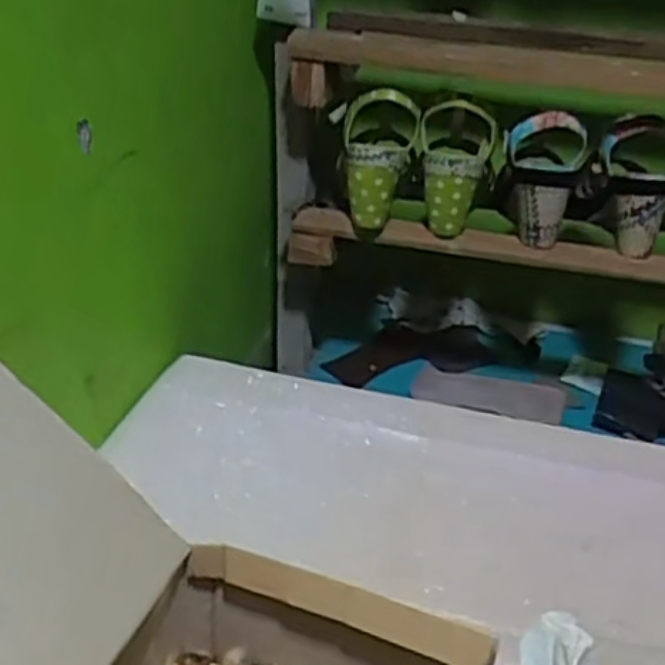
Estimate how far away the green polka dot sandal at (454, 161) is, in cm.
91.9
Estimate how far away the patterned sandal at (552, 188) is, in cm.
88.5
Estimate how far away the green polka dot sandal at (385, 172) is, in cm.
91.5
